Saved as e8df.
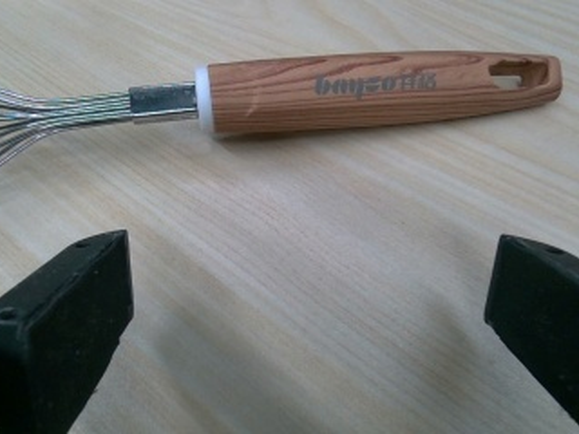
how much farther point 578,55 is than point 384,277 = 0.042 m
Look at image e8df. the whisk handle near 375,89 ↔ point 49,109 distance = 0.102 m
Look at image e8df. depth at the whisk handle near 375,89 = 0.123 m
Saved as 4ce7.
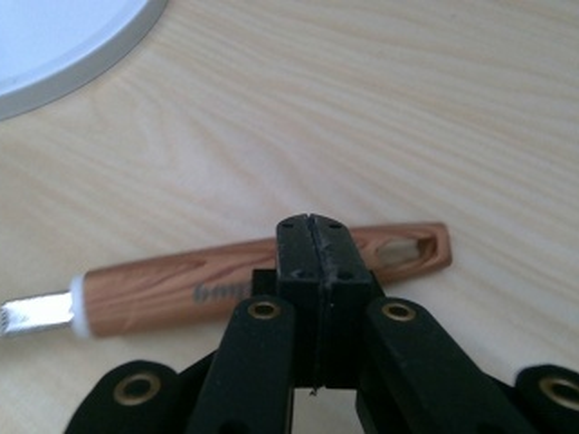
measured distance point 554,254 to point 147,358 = 0.148 m
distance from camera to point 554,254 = 0.147 m
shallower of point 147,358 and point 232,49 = Point 147,358
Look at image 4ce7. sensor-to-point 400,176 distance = 0.162 m
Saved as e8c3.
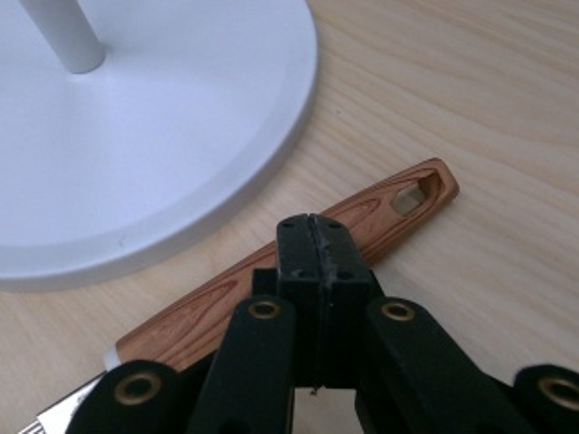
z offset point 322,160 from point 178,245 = 0.020 m
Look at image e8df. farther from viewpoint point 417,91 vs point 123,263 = Point 417,91
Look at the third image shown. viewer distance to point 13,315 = 0.130 m
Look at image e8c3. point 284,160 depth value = 0.155 m
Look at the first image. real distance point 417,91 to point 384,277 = 0.060 m
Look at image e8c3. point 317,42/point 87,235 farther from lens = Point 317,42
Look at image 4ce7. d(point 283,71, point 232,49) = 0.029 m
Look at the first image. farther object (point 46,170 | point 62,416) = Point 46,170
